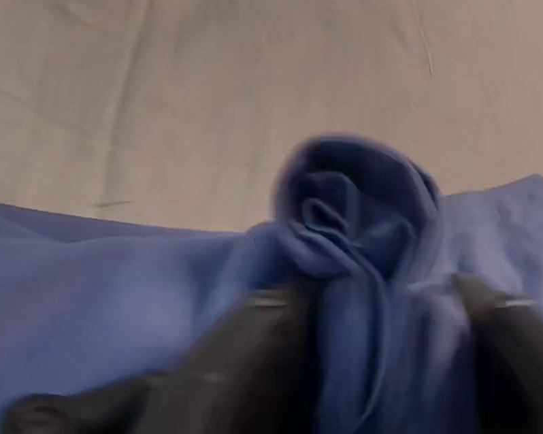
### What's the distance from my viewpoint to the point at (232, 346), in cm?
It's about 8.4 cm away.

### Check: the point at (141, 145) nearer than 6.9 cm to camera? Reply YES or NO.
NO

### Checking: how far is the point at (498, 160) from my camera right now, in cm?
Estimated at 24.1 cm.

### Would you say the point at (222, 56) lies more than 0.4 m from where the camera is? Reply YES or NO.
NO

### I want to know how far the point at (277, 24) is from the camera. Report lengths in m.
Somewhere near 0.202 m.

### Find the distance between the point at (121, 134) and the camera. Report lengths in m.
The camera is 0.157 m from the point at (121, 134).

